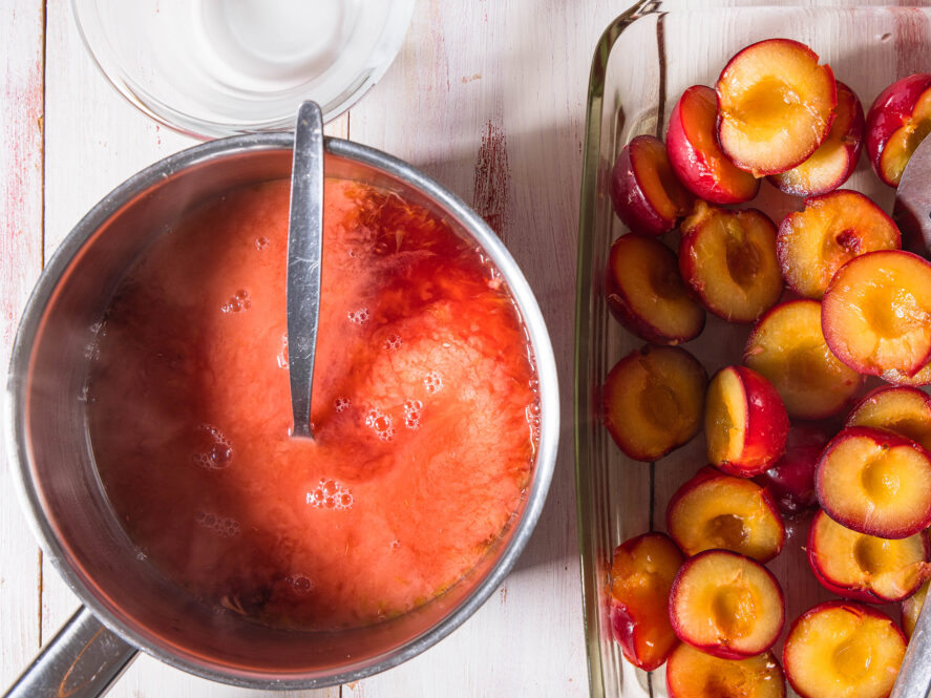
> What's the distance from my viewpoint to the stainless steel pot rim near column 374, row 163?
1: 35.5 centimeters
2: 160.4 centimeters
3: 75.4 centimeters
1
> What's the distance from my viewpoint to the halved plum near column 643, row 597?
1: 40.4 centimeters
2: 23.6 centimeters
1
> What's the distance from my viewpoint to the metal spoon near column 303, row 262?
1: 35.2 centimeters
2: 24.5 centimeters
1
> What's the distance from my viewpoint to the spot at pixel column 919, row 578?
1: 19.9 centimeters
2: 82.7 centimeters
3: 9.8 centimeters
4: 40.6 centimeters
4
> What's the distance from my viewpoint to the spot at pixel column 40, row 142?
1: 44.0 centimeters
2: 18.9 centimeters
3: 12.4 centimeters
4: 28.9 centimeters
1
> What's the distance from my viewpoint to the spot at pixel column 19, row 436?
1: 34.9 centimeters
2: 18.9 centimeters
1
